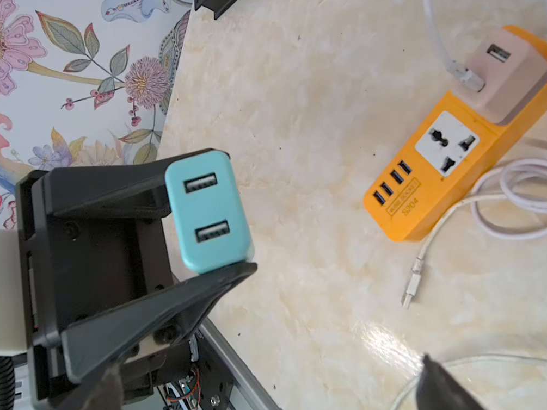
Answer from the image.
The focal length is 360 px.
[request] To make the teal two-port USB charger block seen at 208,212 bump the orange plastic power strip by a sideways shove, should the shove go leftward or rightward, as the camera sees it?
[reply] Rightward
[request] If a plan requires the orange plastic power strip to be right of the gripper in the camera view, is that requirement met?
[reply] Yes
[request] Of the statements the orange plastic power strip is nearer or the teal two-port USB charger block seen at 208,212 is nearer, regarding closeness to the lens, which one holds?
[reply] The teal two-port USB charger block is nearer
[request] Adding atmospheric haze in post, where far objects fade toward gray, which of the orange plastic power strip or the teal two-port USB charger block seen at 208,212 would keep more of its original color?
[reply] The teal two-port USB charger block
